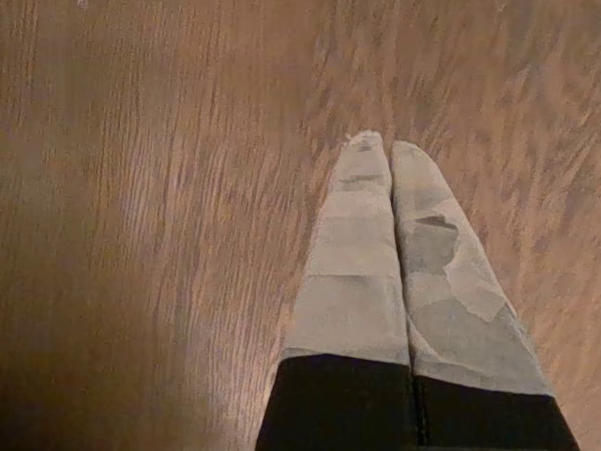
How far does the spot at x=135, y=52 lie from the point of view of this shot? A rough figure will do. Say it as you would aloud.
fifty-eight centimetres

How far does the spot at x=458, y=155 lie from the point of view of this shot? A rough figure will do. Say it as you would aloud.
sixty-one centimetres

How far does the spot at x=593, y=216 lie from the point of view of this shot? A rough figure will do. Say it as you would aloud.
sixty-three centimetres

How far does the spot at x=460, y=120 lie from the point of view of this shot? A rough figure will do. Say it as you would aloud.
sixty centimetres

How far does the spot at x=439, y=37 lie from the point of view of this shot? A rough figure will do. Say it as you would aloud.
fifty-eight centimetres

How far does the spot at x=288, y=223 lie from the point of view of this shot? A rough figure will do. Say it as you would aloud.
sixty-two centimetres

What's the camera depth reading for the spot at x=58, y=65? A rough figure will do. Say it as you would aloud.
fifty-eight centimetres

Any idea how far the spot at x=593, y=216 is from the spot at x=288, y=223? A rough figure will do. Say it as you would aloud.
thirty-three centimetres

